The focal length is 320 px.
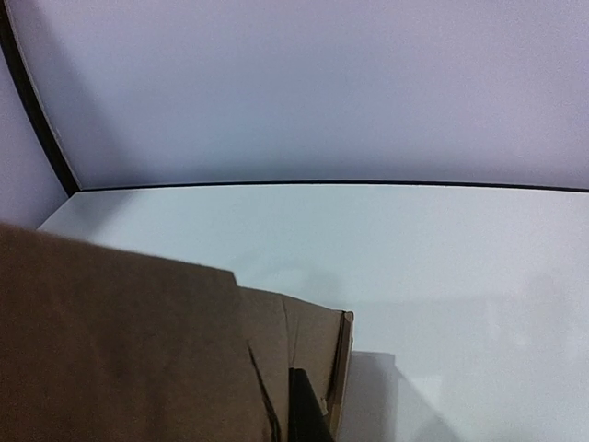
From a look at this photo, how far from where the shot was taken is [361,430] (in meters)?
0.19

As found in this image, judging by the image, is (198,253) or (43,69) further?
(43,69)

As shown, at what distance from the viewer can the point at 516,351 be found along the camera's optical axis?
20.2cm

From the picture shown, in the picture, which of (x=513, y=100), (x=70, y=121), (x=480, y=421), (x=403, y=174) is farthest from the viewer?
(x=70, y=121)

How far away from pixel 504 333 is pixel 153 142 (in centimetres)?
60.1

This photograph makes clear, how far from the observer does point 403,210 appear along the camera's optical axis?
37.4 centimetres

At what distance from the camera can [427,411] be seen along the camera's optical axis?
191 millimetres

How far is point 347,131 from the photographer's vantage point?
1.423ft

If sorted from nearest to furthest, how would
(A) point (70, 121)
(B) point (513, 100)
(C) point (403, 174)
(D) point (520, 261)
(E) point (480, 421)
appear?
(E) point (480, 421), (D) point (520, 261), (B) point (513, 100), (C) point (403, 174), (A) point (70, 121)

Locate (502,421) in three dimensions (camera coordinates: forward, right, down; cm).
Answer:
(16.4, 16.2, 14.9)

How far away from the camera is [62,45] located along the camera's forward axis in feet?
1.47

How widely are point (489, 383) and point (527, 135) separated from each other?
13.66 inches

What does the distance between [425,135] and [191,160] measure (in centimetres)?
39.3

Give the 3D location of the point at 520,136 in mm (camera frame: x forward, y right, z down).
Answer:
(352, 333, -121)

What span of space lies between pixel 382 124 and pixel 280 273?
0.817ft

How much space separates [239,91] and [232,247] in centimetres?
23.2

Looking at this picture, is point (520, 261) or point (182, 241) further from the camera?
point (182, 241)

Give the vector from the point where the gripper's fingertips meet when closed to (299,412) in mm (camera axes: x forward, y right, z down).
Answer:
(-26, 3, -5)

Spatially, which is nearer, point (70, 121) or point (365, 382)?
point (365, 382)

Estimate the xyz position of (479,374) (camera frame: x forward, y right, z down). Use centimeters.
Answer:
(19.9, 15.5, 12.2)

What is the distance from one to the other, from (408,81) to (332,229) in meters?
0.22

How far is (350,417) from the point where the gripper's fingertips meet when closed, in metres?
0.15

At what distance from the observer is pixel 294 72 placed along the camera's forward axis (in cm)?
40.0

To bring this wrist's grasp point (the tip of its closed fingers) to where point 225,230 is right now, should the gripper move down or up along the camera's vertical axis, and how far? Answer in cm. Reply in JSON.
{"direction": "up", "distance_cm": 4.0}

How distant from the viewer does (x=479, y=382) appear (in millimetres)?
194

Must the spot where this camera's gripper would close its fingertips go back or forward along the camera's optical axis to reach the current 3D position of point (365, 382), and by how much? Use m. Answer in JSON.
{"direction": "forward", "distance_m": 0.129}

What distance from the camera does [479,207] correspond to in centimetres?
34.7
